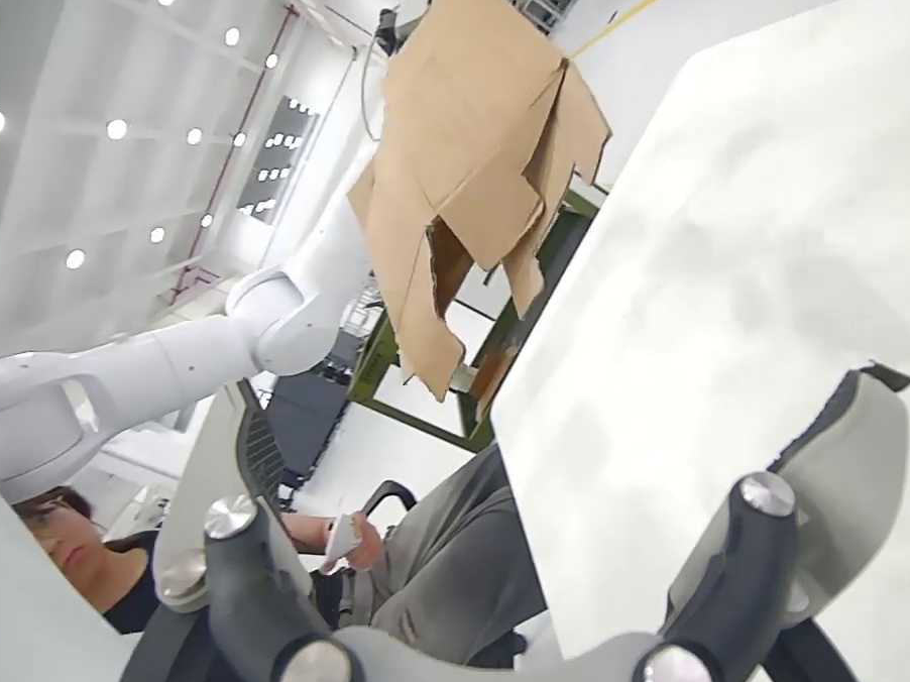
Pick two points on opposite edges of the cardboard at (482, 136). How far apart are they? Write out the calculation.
Real size ≈ 15.0 cm
Opposite edges: (393, 326), (534, 28)
Size in pixels = √((534 - 393)² + (326 - 28)²) = 330 px
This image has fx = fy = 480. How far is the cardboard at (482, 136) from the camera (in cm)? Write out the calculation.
Distance from the camera = focal length · real size / size in pixels = 480 · 15.0 / 330 = 21.8 cm
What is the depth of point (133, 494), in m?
3.779
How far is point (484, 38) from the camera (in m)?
0.206
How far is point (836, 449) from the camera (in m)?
0.078
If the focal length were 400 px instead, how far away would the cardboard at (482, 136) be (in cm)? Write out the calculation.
Distance from the camera = focal length · real size / size in pixels = 400 · 15.0 / 330 = 18.2 cm
